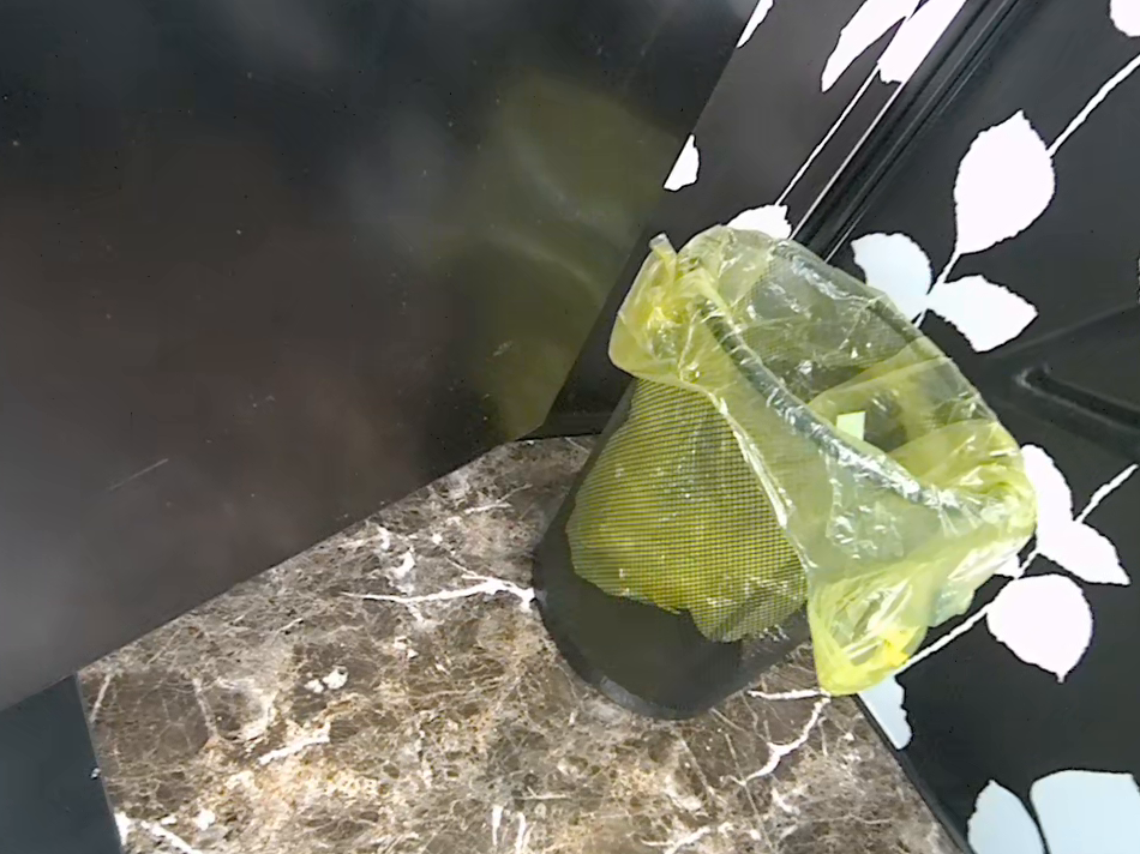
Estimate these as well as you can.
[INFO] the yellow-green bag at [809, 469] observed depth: 42 centimetres
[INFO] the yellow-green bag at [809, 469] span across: 24 centimetres
